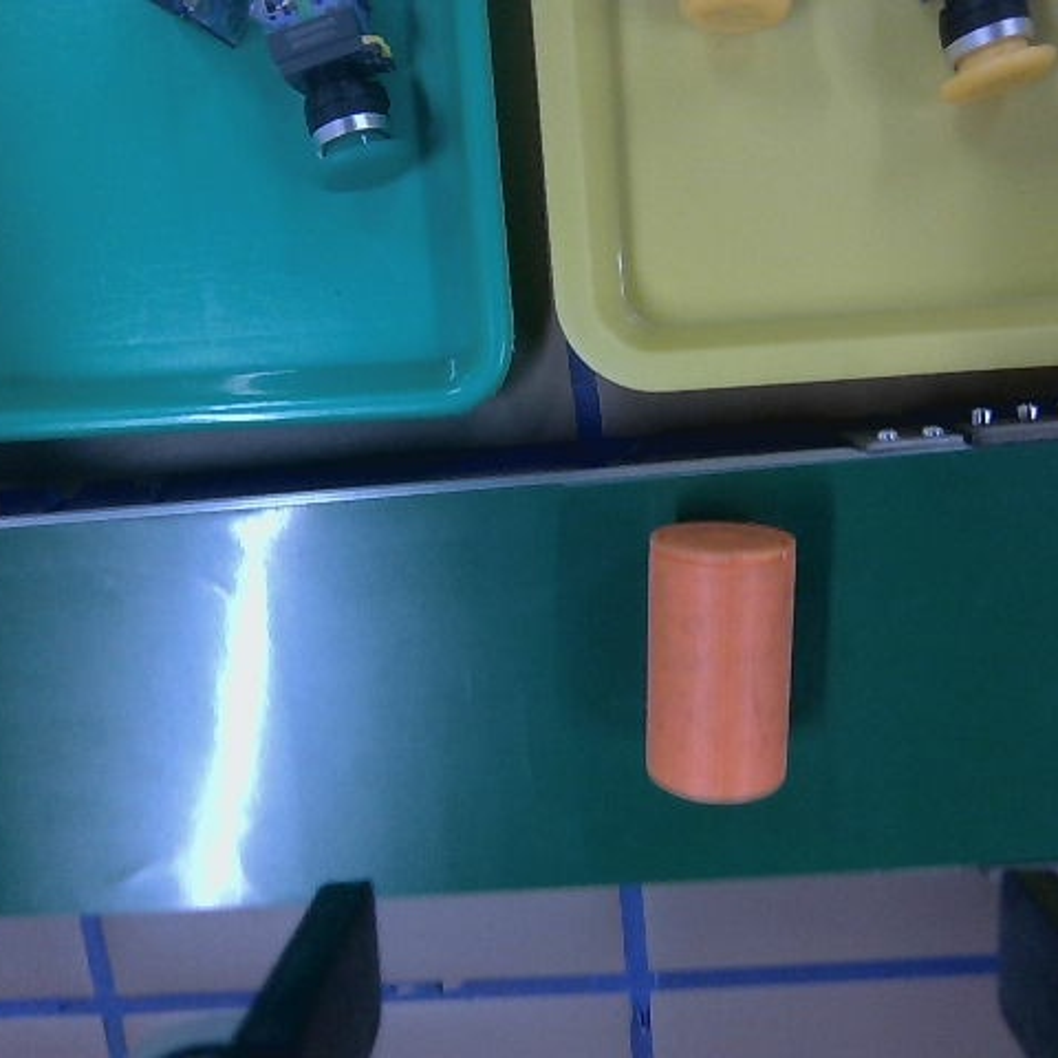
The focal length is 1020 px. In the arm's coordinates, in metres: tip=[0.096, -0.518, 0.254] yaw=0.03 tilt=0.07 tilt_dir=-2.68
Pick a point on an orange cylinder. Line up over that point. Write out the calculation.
Orange cylinder: at (721, 574)
Going straight down, the gripper lands at: (681, 651)
Offset right in the picture: about 0.013 m
Offset up in the picture: about 0.026 m
Picture right, in the arm's axes = (cos(yaw), sin(yaw)) = (cos(0.03), sin(0.03)) = (1.000, 0.030)
Picture up, in the arm's axes = (-sin(yaw), cos(yaw)) = (-0.030, 1.000)
Move = offset right * picture right + offset up * picture up = 0.013 * (1.000, 0.030) + 0.026 * (-0.030, 1.000) = (0.012, 0.026) m
Target = tip + move = (0.096, -0.518) + (0.012, 0.026) = (0.108, -0.492) m
Distance to move = sqrt(0.012^2 + 0.026^2) = 0.029 m
Already lined up (within 0.02 m)? 0.029 >= 0.02, so no
